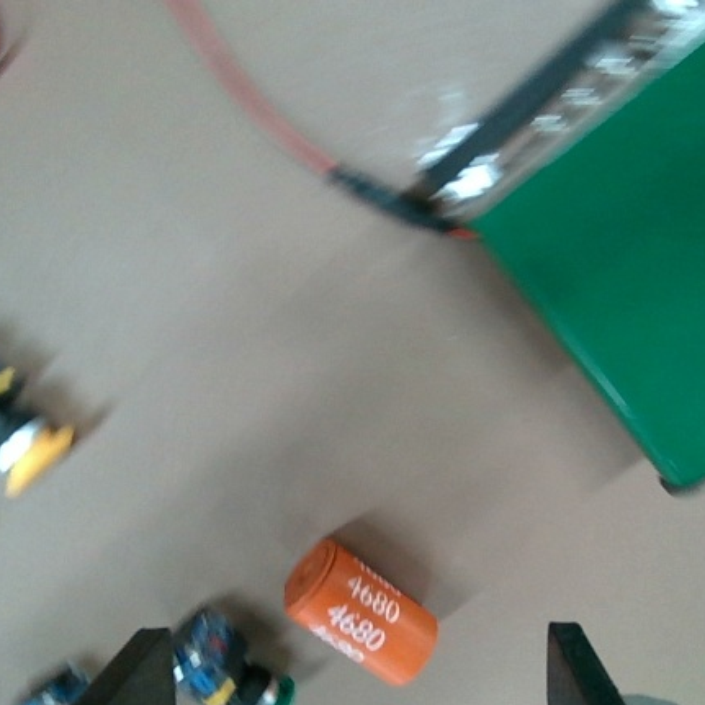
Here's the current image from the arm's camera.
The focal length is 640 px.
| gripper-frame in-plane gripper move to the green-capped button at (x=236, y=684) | Left by 86 millimetres, down by 117 millimetres |
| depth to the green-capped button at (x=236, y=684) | 360 millimetres |
